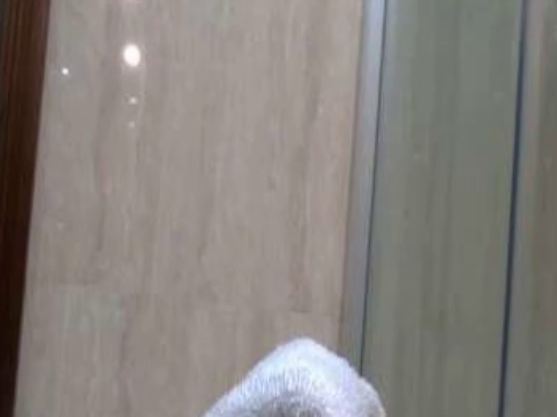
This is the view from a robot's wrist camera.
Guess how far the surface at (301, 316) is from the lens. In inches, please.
34.2 in.
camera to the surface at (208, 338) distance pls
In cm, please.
83.2 cm.
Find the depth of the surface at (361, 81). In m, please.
0.924 m.
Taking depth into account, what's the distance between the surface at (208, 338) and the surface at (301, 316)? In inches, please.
6.3 in.
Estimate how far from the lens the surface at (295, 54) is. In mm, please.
911 mm.
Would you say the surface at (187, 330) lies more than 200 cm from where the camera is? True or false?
False.
